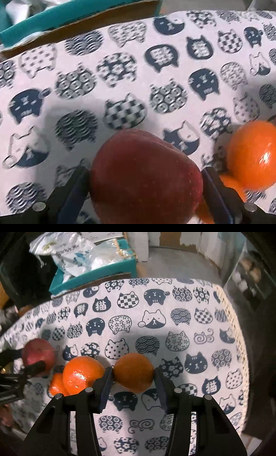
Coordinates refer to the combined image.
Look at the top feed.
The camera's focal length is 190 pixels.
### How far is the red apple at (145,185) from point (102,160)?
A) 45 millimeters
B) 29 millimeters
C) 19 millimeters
B)

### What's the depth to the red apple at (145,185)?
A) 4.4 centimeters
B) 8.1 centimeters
B)

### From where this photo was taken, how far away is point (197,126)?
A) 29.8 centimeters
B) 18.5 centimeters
B)

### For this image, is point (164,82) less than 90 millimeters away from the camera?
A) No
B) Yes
A)

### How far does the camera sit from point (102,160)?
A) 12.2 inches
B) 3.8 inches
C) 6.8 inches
B)

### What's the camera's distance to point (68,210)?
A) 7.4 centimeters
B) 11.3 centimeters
A)

